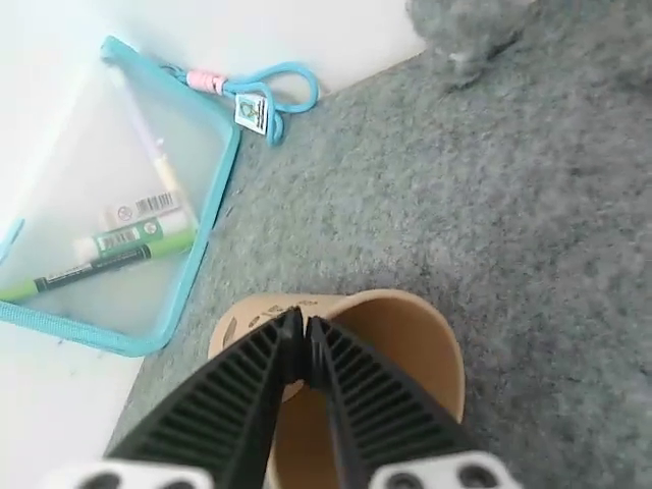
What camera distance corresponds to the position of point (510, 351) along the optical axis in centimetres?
15.5

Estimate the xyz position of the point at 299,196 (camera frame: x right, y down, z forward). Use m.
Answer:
(-0.023, -0.031, 0.293)

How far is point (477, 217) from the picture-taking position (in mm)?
187

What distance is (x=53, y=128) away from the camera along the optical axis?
0.31 m

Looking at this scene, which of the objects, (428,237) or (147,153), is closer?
(428,237)

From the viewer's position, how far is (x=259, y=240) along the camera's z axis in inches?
12.04

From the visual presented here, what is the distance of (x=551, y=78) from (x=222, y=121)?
0.27 m

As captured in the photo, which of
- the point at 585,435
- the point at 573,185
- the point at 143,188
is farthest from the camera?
the point at 143,188

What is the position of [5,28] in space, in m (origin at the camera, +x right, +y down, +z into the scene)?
(-0.211, -0.139, 0.290)

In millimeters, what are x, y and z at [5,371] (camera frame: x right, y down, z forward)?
(-233, 89, 324)

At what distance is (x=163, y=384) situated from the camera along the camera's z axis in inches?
12.57

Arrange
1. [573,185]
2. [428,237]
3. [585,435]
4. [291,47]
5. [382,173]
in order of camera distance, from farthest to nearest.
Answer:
[291,47], [382,173], [428,237], [573,185], [585,435]

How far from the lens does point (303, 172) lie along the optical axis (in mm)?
302

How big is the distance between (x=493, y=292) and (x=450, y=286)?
19 mm

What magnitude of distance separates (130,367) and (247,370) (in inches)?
12.47

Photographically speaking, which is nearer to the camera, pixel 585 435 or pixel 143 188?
pixel 585 435

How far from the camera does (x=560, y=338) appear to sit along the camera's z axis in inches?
5.72

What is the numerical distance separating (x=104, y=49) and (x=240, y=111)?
0.10 metres

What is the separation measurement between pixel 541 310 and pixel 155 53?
0.32 metres

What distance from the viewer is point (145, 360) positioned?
0.36 m

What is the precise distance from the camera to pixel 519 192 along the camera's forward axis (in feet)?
0.58

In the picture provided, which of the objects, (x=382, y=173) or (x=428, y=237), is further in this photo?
(x=382, y=173)

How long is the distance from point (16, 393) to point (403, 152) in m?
0.32
